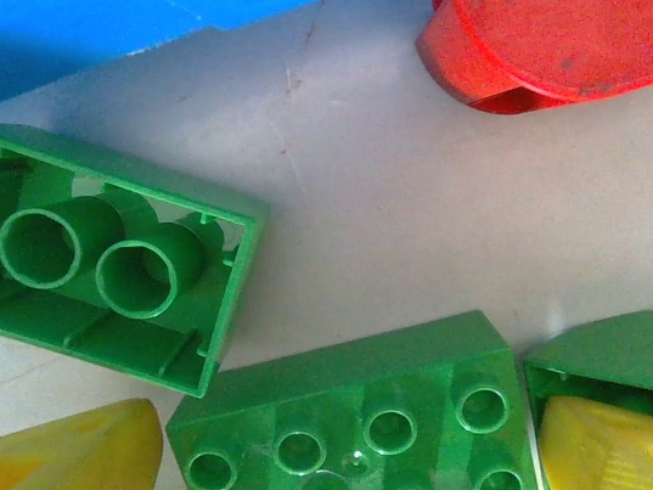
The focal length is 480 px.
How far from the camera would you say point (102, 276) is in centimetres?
7.7

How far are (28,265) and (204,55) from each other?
0.158ft

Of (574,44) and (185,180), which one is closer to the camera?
(574,44)

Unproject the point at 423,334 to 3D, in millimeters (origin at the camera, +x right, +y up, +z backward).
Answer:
(19, -18, -94)

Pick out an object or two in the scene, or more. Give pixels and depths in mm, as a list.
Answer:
- upturned green brick (99, 264): 76 mm
- studs-up green brick (354, 434): 84 mm

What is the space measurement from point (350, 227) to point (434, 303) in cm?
2.4

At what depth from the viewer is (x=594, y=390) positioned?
8.9 centimetres

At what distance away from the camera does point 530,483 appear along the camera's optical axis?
8.5 cm

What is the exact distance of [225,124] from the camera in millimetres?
93

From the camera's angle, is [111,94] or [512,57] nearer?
[512,57]

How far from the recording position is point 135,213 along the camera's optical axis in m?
0.09

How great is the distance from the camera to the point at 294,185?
0.312ft

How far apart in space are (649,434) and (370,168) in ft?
0.21

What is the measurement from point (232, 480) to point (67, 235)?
0.174ft

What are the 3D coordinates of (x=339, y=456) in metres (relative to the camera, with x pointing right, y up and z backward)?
(0.002, -0.038, -0.085)

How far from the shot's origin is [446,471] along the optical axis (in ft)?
0.28

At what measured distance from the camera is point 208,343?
3.20 inches
